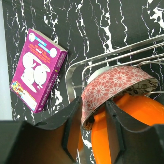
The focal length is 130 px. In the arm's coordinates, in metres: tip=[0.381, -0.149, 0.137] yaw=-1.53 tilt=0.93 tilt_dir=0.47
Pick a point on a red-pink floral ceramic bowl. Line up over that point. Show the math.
Red-pink floral ceramic bowl: pixel (117, 83)
Spot straight below the gripper: (93, 100)
Error right in the picture ≈ 0.024 m
Error up in the picture ≈ 0.020 m
Picture right, in the arm's axes = (cos(yaw), sin(yaw)) = (cos(-1.53), sin(-1.53)) = (0.041, -0.999)
Picture up, in the arm's axes = (-sin(yaw), cos(yaw)) = (0.999, 0.041)
Move = error right × picture right + error up × picture up = 0.024 × (0.041, -0.999) + 0.020 × (0.999, 0.041) = (0.021, -0.023) m
New position = tip + move = (0.381, -0.149) + (0.021, -0.023) = (0.402, -0.172) m
Length of the move = √(0.021² + (-0.023)²) = 0.031 m
Lined up before moving (within 0.02 m)? 0.031 ≥ 0.02, so no
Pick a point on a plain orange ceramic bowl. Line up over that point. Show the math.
Plain orange ceramic bowl: pixel (139, 112)
Spot straight below the gripper: (93, 100)
Error right in the picture ≈ 0.043 m
Error up in the picture ≈ -0.016 m
Picture right, in the arm's axes = (cos(yaw), sin(yaw)) = (cos(-1.53), sin(-1.53)) = (0.041, -0.999)
Picture up, in the arm's axes = (-sin(yaw), cos(yaw)) = (0.999, 0.041)
Move = error right × picture right + error up × picture up = 0.043 × (0.041, -0.999) + (-0.016) × (0.999, 0.041) = (-0.014, -0.044) m
New position = tip + move = (0.381, -0.149) + (-0.014, -0.044) = (0.367, -0.193) m
Length of the move = √((-0.014)² + (-0.044)²) = 0.046 m
Lined up before moving (within 0.02 m)? 0.046 ≥ 0.02, so no
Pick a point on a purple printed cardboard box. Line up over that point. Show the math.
Purple printed cardboard box: pixel (37, 70)
Spot straight below the gripper: (93, 100)
Error right in the picture ≈ -0.237 m
Error up in the picture ≈ 0.042 m
Picture right, in the arm's axes = (cos(yaw), sin(yaw)) = (cos(-1.53), sin(-1.53)) = (0.041, -0.999)
Picture up, in the arm's axes = (-sin(yaw), cos(yaw)) = (0.999, 0.041)
Move = error right × picture right + error up × picture up = -0.237 × (0.041, -0.999) + 0.042 × (0.999, 0.041) = (0.032, 0.238) m
New position = tip + move = (0.381, -0.149) + (0.032, 0.238) = (0.413, 0.089) m
Length of the move = √(0.032² + 0.238²) = 0.240 m
Lined up before moving (within 0.02 m)? 0.240 ≥ 0.02, so no
